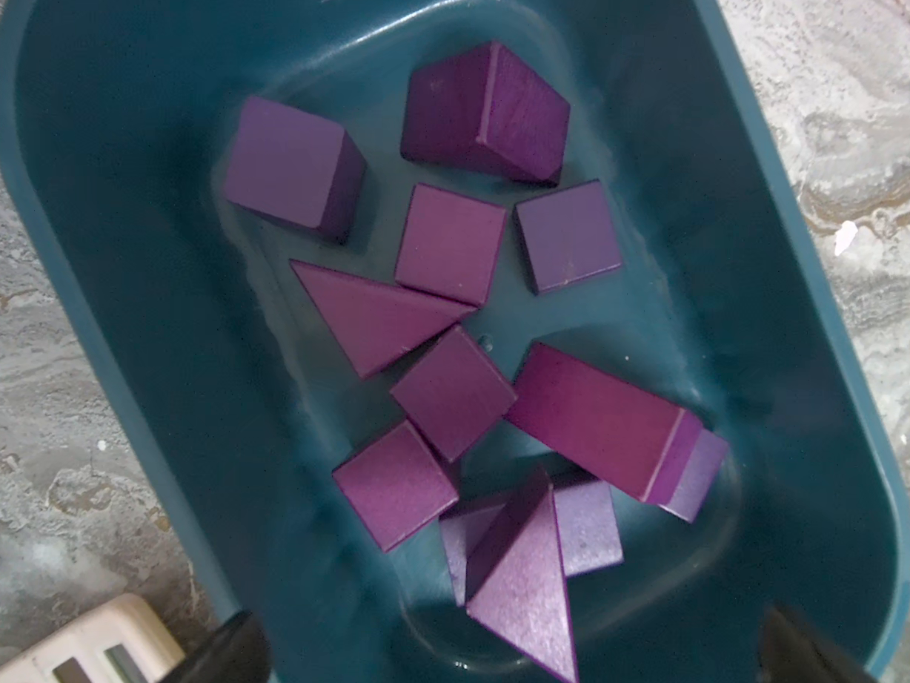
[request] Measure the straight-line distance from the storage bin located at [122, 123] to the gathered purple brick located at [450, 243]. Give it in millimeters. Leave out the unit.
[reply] 93
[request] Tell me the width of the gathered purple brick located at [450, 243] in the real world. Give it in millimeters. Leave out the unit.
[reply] 29
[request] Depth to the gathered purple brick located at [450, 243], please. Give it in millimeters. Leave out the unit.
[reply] 149
